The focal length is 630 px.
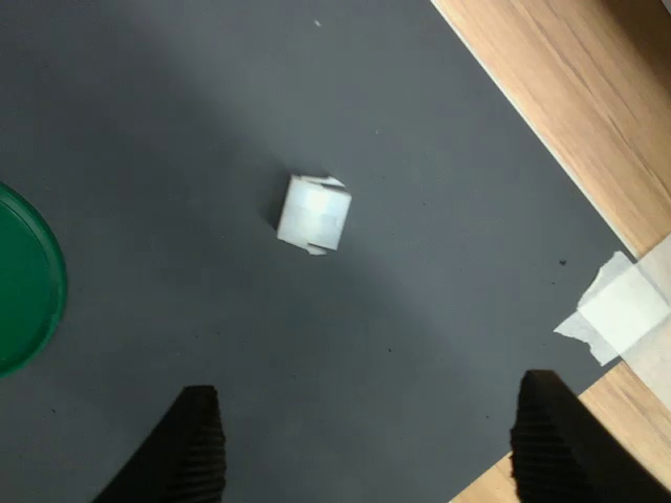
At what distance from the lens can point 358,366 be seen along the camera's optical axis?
274 mm

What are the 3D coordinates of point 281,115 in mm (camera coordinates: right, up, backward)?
(-21, 52, -245)

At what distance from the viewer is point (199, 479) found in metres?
0.15

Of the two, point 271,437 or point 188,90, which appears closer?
point 188,90

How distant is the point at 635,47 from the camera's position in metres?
0.25

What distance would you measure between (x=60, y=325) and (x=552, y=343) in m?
0.21

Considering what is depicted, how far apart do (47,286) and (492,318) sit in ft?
0.60

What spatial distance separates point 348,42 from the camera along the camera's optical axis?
0.786 feet

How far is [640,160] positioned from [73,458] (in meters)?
0.27

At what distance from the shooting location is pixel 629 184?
26.4 cm

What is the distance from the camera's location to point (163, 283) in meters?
0.26

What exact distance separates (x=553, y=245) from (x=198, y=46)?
0.531ft

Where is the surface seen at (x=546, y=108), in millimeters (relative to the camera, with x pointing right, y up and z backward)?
(84, 56, -253)

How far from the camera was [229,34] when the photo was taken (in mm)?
236

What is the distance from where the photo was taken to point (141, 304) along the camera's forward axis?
260mm

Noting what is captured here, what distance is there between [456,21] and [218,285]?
13.9 centimetres

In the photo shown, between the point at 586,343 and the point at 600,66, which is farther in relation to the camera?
the point at 586,343

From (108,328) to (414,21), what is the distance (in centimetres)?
17.1

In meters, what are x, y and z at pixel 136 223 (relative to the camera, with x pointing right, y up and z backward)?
(-0.078, 0.011, -0.252)

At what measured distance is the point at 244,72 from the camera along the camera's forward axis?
0.24m

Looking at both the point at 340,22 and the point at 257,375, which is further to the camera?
the point at 257,375
